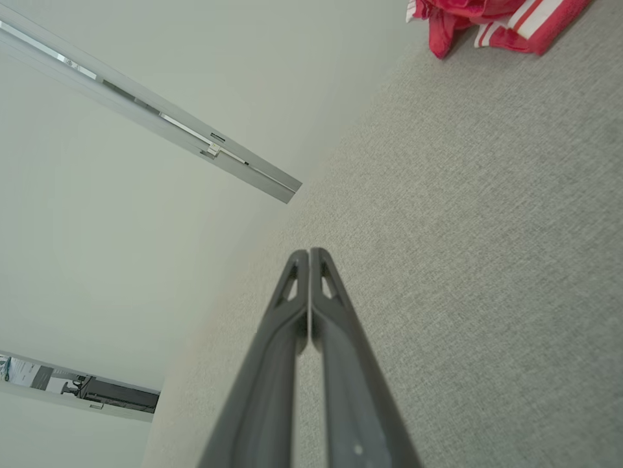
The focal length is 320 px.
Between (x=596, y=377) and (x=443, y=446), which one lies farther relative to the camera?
(x=443, y=446)

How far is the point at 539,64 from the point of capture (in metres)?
0.201

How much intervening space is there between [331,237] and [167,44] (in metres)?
0.583

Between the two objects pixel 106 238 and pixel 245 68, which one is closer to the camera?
pixel 245 68

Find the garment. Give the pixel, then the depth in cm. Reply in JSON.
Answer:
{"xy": [486, 20], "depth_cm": 21.8}

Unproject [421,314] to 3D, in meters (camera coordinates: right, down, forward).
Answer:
(0.066, 0.049, 0.196)

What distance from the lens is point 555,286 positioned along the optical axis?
0.147m

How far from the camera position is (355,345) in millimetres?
68

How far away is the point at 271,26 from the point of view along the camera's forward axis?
2.066 feet

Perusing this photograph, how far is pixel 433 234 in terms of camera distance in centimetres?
21.3

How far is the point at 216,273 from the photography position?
0.973 m

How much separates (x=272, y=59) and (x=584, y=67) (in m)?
0.606

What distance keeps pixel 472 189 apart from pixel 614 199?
0.234 ft

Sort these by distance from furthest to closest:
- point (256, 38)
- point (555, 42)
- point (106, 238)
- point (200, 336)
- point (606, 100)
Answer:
point (106, 238)
point (256, 38)
point (200, 336)
point (555, 42)
point (606, 100)

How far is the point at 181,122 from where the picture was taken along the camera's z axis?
71.4 cm

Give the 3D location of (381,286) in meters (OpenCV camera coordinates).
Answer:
(0.049, 0.038, 0.230)

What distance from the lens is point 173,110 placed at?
2.285 ft

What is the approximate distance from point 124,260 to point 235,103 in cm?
55.9
